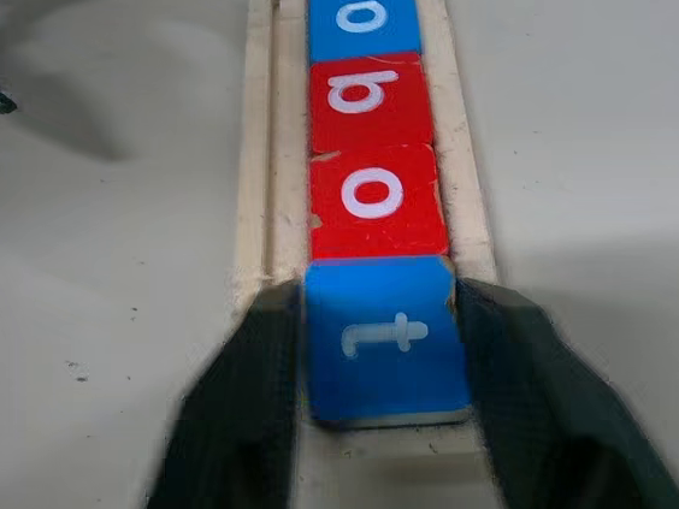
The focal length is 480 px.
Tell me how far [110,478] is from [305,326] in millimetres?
56

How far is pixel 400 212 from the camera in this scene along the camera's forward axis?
108 mm

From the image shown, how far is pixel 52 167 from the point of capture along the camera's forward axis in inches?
5.46

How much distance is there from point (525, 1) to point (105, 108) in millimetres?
133

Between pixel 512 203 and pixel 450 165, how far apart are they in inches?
0.71

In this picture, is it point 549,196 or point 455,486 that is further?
point 549,196

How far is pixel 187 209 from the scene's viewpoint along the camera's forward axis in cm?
12.7

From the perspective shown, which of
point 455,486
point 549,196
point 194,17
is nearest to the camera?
point 455,486

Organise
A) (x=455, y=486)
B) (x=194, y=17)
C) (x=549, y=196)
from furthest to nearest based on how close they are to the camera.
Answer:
(x=194, y=17), (x=549, y=196), (x=455, y=486)

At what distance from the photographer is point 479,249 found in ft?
0.366

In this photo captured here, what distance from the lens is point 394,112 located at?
0.120 m

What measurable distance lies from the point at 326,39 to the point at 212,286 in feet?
0.250

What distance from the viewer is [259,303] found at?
8.5cm

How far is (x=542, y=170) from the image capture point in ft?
0.390

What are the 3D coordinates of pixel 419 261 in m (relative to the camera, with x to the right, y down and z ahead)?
(0.017, 0.001, 0.099)

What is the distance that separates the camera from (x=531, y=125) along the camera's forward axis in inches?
4.90

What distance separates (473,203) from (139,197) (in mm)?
90

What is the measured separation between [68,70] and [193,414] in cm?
14.2

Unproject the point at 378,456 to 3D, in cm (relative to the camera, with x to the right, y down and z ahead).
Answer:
(0.8, 4.0, 9.5)

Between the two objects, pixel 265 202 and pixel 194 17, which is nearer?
pixel 265 202

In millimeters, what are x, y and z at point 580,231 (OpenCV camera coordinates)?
(57, -5, 112)

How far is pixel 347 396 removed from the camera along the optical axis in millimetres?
91
